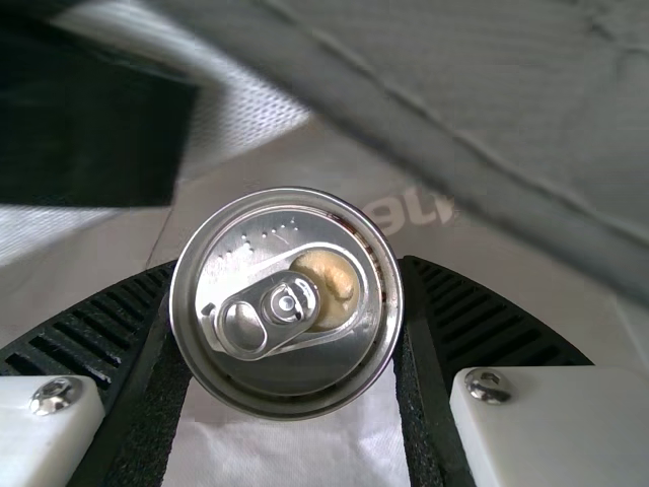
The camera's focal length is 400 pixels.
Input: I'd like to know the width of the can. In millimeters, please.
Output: Roughly 53 mm
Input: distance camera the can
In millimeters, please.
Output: Roughly 90 mm
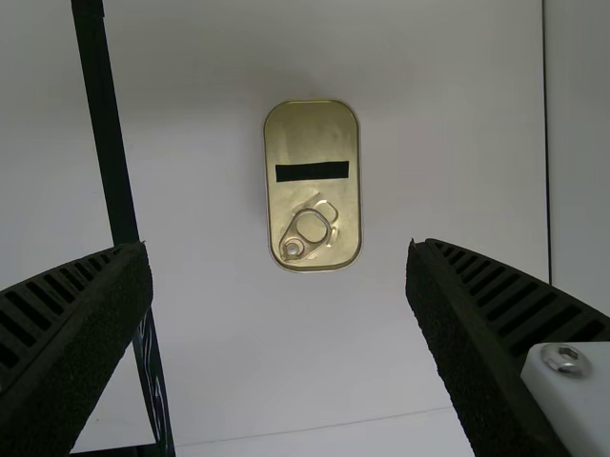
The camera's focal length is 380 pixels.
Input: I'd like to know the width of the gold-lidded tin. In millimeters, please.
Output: Roughly 55 mm
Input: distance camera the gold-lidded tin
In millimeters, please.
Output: Roughly 217 mm
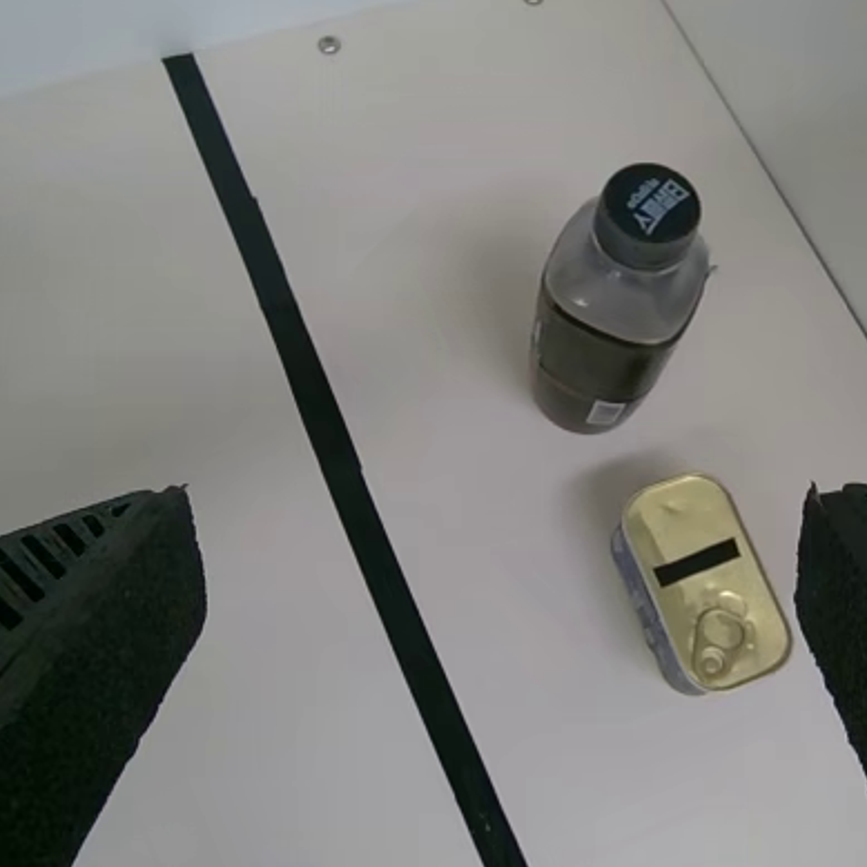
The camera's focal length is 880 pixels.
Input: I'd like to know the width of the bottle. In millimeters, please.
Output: Roughly 65 mm
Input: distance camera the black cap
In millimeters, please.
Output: Roughly 332 mm
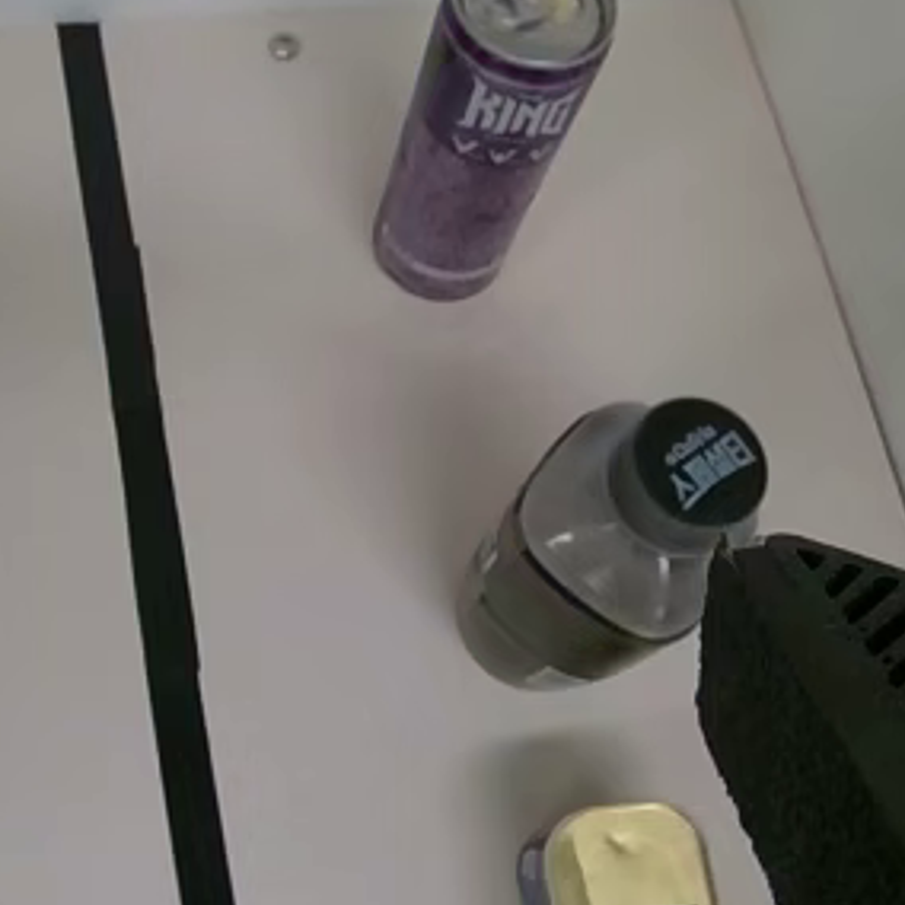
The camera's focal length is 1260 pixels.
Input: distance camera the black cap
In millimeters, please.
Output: Roughly 333 mm
